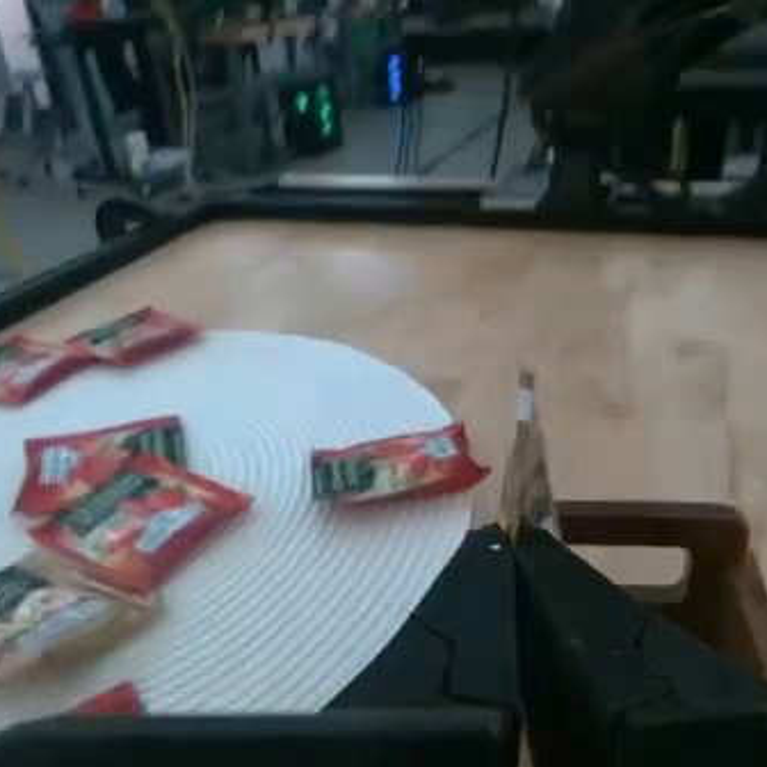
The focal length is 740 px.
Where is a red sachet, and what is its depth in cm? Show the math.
Position in the image: (412, 466)
Endpoints: (314, 485), (468, 455)
Span in pixels = sqrt((468 - 314)**2 + (485 - 455)**2) = 157 px
True span ~ 6.8 cm
Depth = focal length * true span / span in pixels = 740 * 6.8 / 157 = 32.1 cm
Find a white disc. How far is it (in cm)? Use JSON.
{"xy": [295, 594], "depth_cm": 27.4}
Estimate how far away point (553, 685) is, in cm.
7.7
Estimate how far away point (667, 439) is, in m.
0.35
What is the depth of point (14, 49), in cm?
459.9
